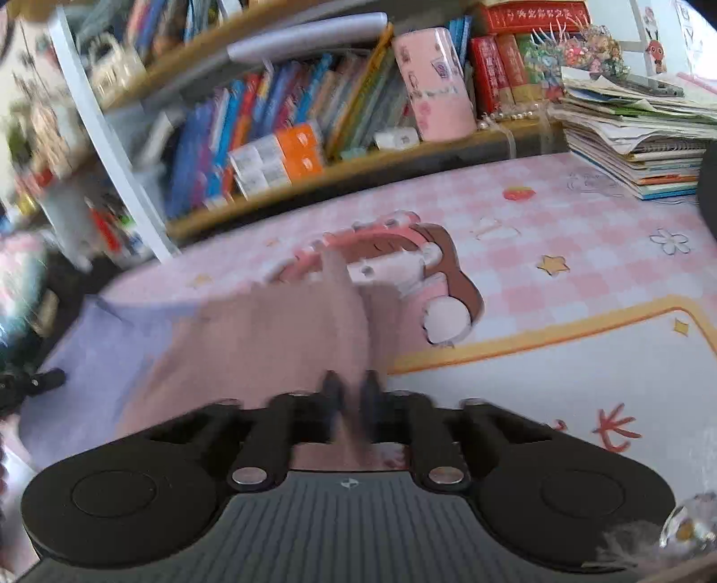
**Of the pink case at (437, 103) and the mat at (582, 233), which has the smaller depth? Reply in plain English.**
Of the mat at (582, 233) and the pink case at (437, 103), the one nearer the lens is the mat.

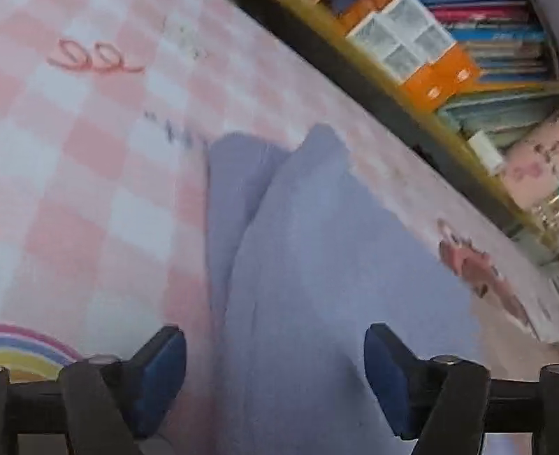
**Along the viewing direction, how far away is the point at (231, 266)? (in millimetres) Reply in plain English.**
The camera is separated from the point at (231, 266) by 208 mm.

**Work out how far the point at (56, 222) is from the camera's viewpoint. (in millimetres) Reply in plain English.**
In camera coordinates, the point at (56, 222) has a depth of 165 mm.

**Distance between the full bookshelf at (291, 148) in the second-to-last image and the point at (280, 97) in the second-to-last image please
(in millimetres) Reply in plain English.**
The estimated distance from the point at (280, 97) in the second-to-last image to the full bookshelf at (291, 148) in the second-to-last image is 103 mm.

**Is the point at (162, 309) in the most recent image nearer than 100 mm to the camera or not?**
no

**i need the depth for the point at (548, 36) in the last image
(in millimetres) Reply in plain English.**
The distance between the lens and the point at (548, 36) in the last image is 573 mm.

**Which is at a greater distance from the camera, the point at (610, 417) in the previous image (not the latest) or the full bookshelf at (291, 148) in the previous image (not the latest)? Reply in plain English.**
In terms of distance to the camera, between the point at (610, 417) in the previous image (not the latest) and the full bookshelf at (291, 148) in the previous image (not the latest) the larger belongs to the full bookshelf at (291, 148) in the previous image (not the latest).

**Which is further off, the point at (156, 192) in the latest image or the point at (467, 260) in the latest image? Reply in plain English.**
Given the point at (156, 192) in the latest image and the point at (467, 260) in the latest image, the farther one from the lens is the point at (467, 260) in the latest image.

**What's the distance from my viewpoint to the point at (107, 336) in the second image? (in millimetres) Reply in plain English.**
From where the picture was taken, the point at (107, 336) in the second image is about 154 mm away.

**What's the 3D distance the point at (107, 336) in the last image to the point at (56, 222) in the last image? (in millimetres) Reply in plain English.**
Straight-line distance, the point at (107, 336) in the last image to the point at (56, 222) in the last image: 43 mm.

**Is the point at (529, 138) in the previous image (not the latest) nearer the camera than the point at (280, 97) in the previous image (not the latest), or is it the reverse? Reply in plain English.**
The point at (529, 138) in the previous image (not the latest) and the point at (280, 97) in the previous image (not the latest) differ in depth, and the closer of them is the point at (529, 138) in the previous image (not the latest).

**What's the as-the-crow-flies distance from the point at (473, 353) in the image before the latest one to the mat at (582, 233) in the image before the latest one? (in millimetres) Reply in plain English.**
The actual distance between the point at (473, 353) in the image before the latest one and the mat at (582, 233) in the image before the latest one is close to 160 mm.

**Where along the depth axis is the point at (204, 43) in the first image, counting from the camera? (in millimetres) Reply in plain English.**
The scene depth at the point at (204, 43) in the first image is 371 mm.

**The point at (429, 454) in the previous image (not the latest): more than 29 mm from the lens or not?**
yes

